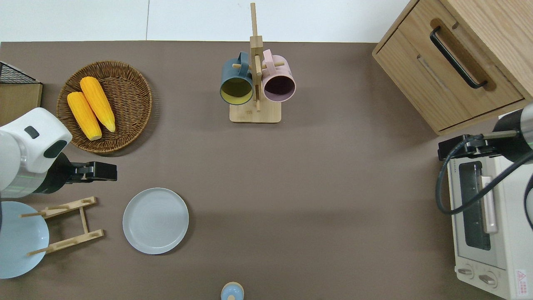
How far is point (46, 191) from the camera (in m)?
0.45
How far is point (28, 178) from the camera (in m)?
0.39
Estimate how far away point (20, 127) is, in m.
0.40
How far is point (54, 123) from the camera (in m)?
0.41
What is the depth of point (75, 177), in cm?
50.0
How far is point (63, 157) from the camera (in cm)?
46.8
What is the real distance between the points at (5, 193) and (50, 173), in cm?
6.0
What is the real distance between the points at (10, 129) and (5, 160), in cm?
6.3
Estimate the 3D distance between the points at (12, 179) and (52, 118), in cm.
9.5
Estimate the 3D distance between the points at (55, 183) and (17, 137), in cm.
9.4
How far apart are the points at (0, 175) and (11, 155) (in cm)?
2.7
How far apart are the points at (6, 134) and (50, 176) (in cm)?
8.7
